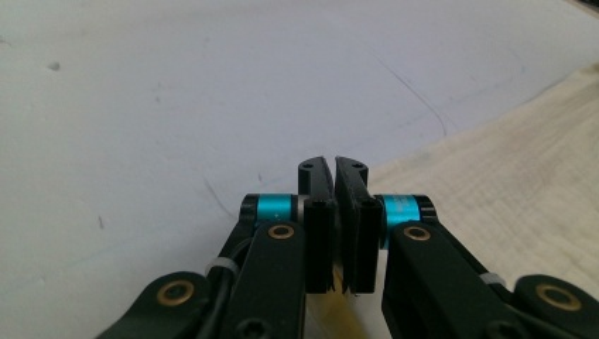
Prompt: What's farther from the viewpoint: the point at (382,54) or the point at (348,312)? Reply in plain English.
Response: The point at (382,54).

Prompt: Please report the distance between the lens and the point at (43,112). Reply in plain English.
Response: I'd estimate 5.7 in.

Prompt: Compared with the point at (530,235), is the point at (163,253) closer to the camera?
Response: Yes.

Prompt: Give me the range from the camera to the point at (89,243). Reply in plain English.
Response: 4.5 in from the camera.

